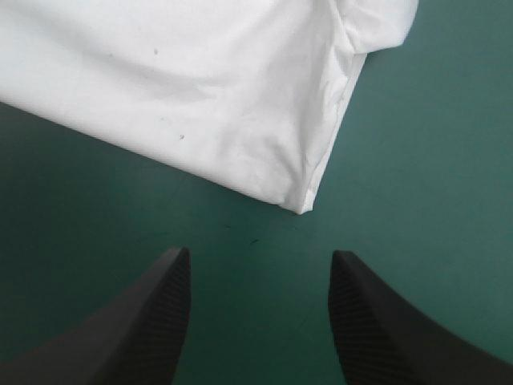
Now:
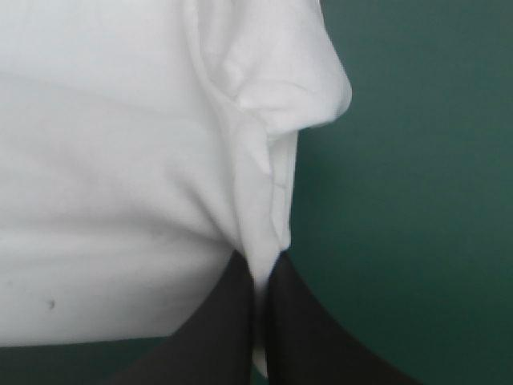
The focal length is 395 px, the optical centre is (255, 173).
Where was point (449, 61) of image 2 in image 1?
[478, 97]
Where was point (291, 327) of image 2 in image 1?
on the gripper
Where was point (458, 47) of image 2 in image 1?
[489, 87]
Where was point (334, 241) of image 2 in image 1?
[341, 238]
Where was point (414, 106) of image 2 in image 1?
[441, 129]
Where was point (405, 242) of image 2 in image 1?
[404, 252]
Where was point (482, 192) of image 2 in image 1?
[480, 220]
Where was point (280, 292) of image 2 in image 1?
on the gripper
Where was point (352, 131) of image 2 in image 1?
[382, 139]
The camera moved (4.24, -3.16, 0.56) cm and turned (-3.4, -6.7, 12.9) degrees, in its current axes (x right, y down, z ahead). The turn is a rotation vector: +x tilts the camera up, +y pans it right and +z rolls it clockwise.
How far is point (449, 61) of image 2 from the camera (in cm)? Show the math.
In image 1: (478, 97)
Lens distortion: small
Corrected for the turn = (478, 97) rotated by (3.4, 6.7, -12.9) degrees = (520, 8)
Parallax in x = 520 − 449 = 71 px
Pixels from centre = 520 − 255 = 265 px
Depth = (focal length × move right − pixels from centre × move ahead) ÷ parallax = (395 × 4.24 − 265 × 0.56) ÷ 71 = (1674.8 − 148.4) ÷ 71 = 1526.4 ÷ 71 = 21.5 cm
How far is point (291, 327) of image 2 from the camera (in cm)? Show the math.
In image 1: it moves with the camera, so can't triangulate
Estimated depth ≈ 7.8 cm
